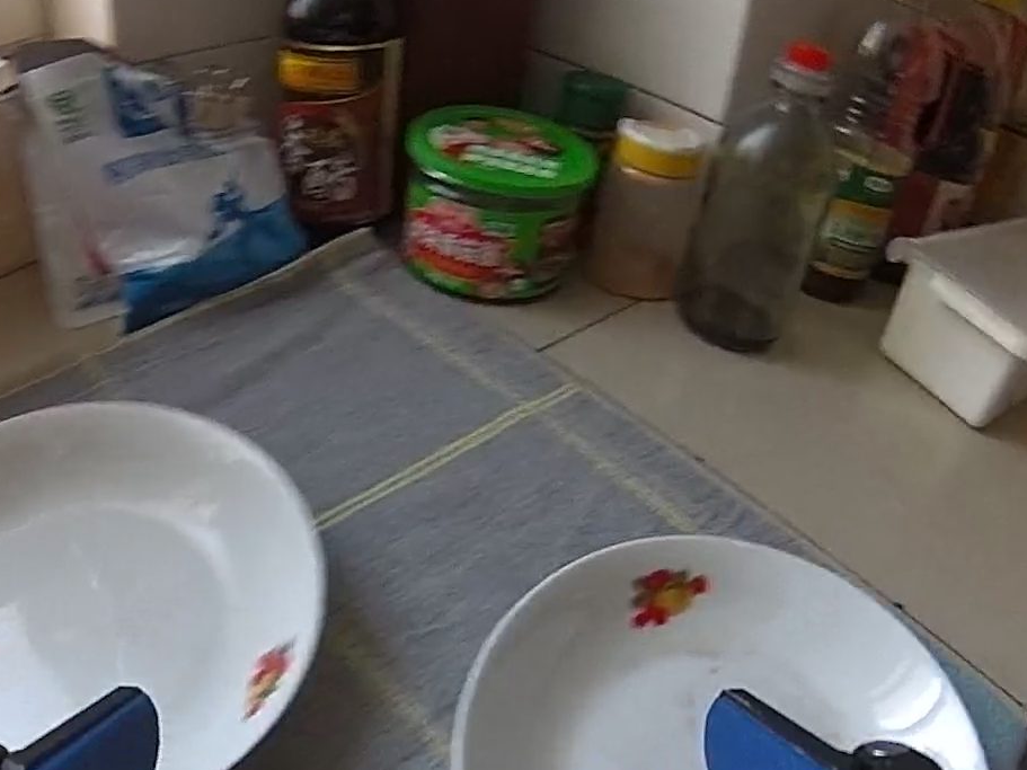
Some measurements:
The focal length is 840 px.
<question>In the real world, how wide is the green jar at 502,179? Report lengths in centimetres. Format: JSON</question>
<answer>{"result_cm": 9.4}</answer>
<question>Farther one, the large plate at 63,556 or the green jar at 502,179? Format: JSON</question>
<answer>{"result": "green jar"}</answer>
